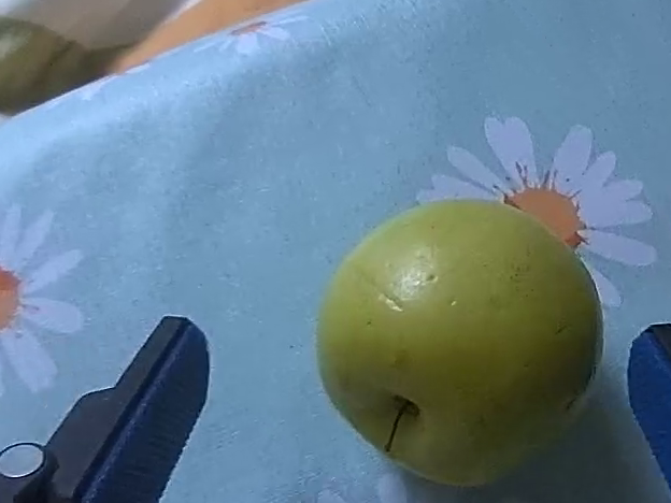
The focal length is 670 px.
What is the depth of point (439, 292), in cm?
10.6
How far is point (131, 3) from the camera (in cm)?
41.3
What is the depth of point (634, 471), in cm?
13.5
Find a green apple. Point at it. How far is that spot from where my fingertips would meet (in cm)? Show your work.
Where the fingertips would meet: pixel (420, 327), depth ≈ 13.1 cm
Green apple: pixel (458, 324), depth ≈ 10.4 cm
Ahead = object depth - fingertip depth = 10.4 - 13.1 = -2.7 cm
Right of the fingertips ≈ 0.6 cm
Down from the fingertips ≈ -0.8 cm
Distance = sqrt(ahead^2 + right^2 + down^2) = sqrt((-2.7)^2 + 0.6^2 + (-0.8)^2) = 2.9 cm
